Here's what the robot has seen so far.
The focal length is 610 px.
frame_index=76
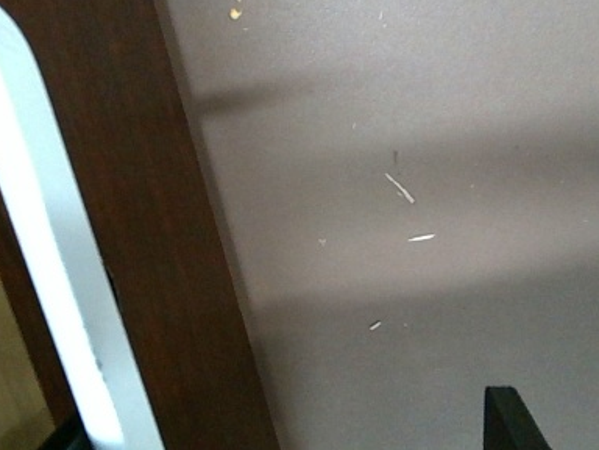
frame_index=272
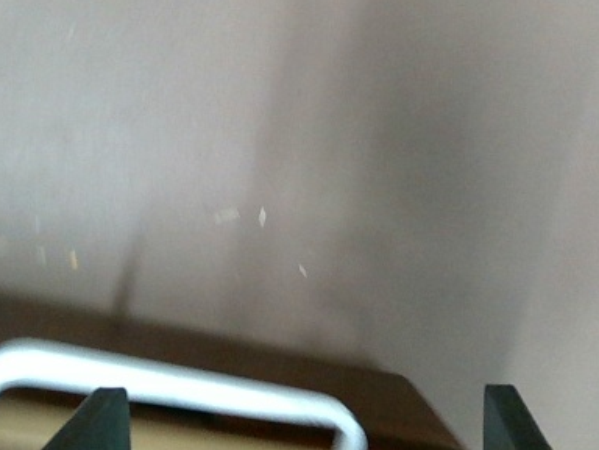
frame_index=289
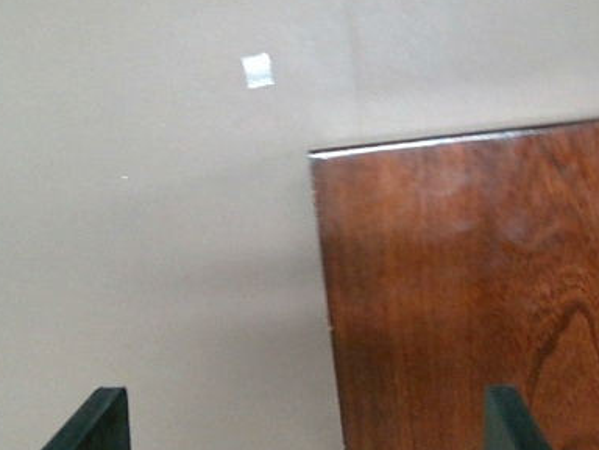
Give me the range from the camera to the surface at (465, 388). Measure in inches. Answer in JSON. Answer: {"estimate_in": 15.2}
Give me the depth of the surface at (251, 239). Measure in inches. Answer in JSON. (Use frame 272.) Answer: {"estimate_in": 16.4}
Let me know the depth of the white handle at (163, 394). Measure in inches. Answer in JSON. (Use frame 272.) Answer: {"estimate_in": 10.8}
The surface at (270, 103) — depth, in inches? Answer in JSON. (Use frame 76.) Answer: {"estimate_in": 10.1}
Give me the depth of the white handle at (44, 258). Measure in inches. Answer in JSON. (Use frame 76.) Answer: {"estimate_in": 4.7}
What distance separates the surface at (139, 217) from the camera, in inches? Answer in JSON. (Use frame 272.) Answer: {"estimate_in": 15.9}
